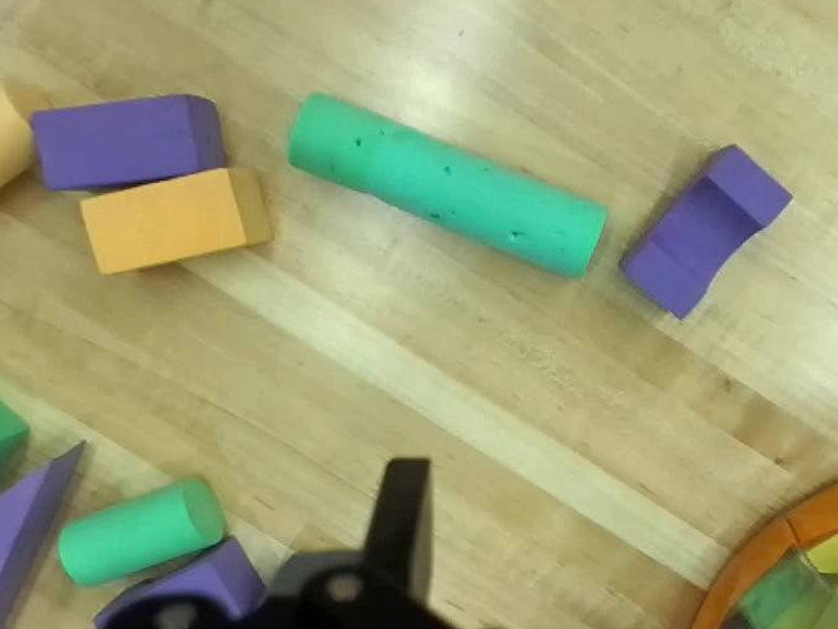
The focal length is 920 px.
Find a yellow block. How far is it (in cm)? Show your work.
Position in the image: (184, 217)
Opposite edges: (89, 237), (263, 200)
Apparent size = sqrt((263 - 89)^2 + (237 - 200)^2) = 178 px
Physical size ≈ 8.6 cm
Distance from the camera = focal length * physical size / apparent size = 920 * 8.6 / 178 = 44.4 cm
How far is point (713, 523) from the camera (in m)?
0.493
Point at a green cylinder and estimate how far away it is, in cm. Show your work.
Position in the image: (351, 148)
Opposite edges: (294, 124), (595, 245)
Apparent size = sqrt((595 - 294)^2 + (245 - 124)^2) = 324 px
Physical size ≈ 15.6 cm
Distance from the camera = focal length * physical size / apparent size = 920 * 15.6 / 324 = 44.3 cm
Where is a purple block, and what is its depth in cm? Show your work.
Position in the image: (134, 142)
Opposite edges: (37, 154), (220, 132)
Apparent size = sqrt((220 - 37)^2 + (154 - 132)^2) = 184 px
Physical size ≈ 8.6 cm
Distance from the camera = focal length * physical size / apparent size = 920 * 8.6 / 184 = 43.0 cm
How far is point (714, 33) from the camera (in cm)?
45.0
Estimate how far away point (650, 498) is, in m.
0.493
